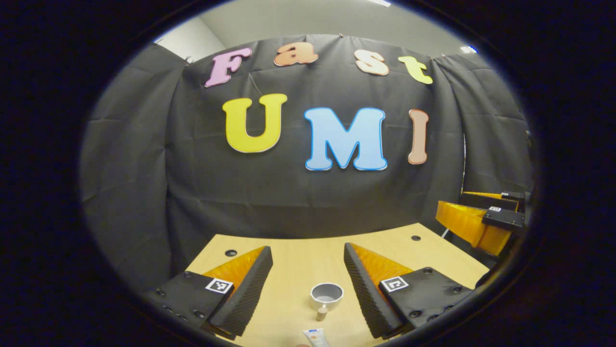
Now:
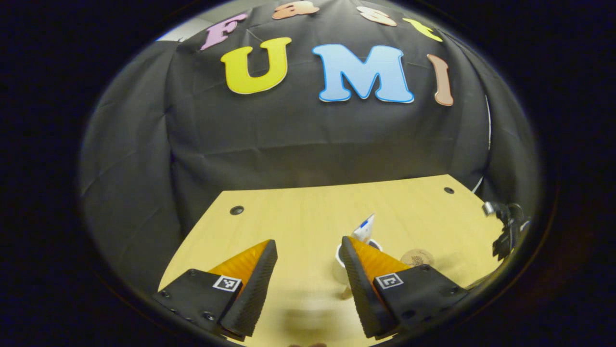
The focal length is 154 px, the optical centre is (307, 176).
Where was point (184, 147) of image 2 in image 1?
[183, 188]
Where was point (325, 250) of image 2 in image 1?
[304, 290]
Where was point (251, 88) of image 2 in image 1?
[248, 147]
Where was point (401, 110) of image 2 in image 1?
[375, 176]
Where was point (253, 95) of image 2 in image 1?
[249, 154]
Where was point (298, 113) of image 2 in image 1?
[287, 179]
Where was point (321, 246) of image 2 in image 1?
[300, 286]
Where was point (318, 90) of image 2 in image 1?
[305, 159]
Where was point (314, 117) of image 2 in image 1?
[300, 183]
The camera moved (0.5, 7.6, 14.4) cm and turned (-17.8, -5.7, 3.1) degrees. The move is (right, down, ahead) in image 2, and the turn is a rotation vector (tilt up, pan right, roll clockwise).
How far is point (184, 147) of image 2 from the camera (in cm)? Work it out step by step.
Same point in image 1: (183, 188)
Lens distortion: too large to triangulate
Depth ≈ 67.3 cm
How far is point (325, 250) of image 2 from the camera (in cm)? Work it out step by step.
Same point in image 1: (304, 290)
Lens distortion: too large to triangulate
Depth ≈ 37.3 cm
